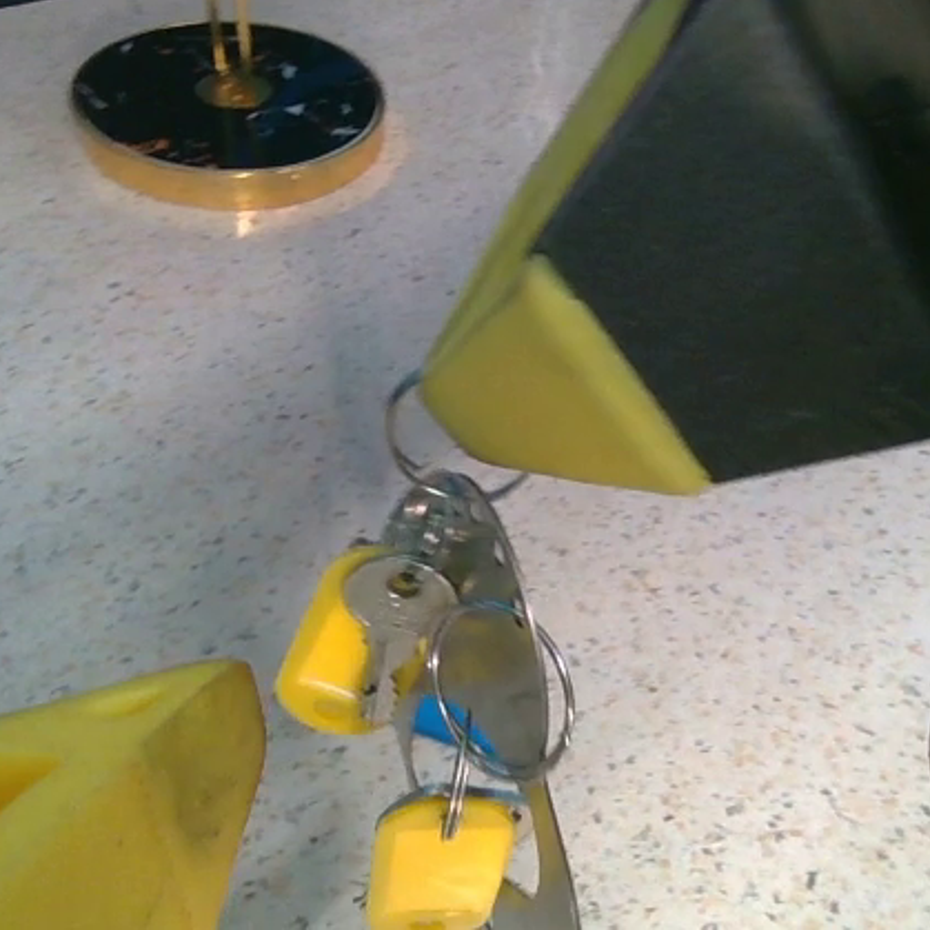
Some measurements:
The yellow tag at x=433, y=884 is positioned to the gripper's left.
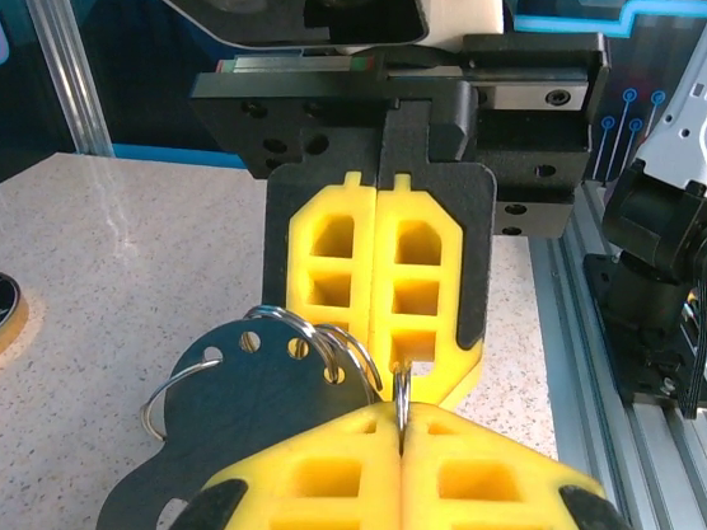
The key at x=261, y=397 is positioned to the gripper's left.
